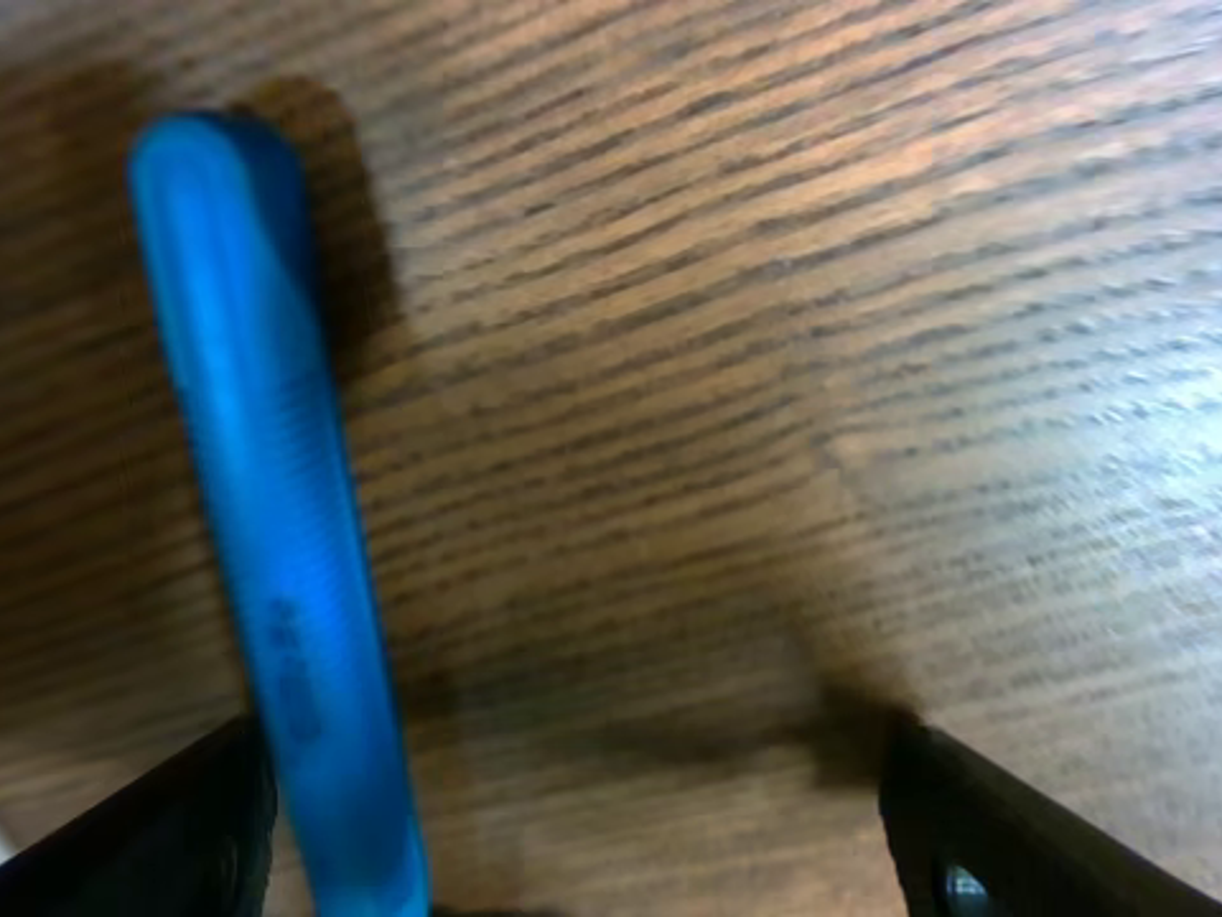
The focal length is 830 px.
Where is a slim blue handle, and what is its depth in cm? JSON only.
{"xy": [217, 189], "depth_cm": 5.9}
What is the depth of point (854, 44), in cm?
6.4
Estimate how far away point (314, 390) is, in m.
0.07
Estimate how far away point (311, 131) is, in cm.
6.8
